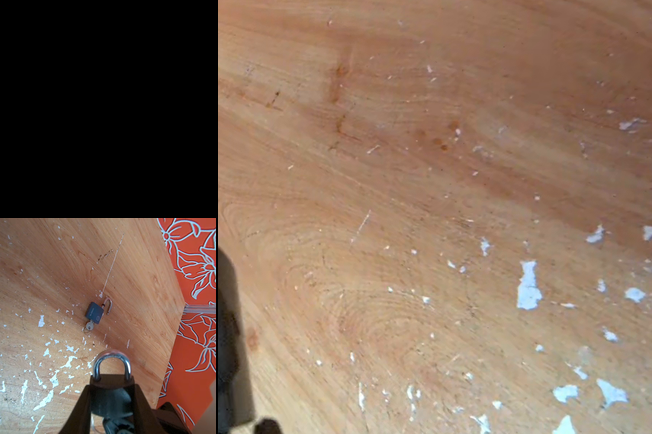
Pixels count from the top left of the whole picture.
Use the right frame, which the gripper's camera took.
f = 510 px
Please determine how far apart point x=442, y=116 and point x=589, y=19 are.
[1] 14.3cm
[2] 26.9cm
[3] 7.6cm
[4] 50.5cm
3
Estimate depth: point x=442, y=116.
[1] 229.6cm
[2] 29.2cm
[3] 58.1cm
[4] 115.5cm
2
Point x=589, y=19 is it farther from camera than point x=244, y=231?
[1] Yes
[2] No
2
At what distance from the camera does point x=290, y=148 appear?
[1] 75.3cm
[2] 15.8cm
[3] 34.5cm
3
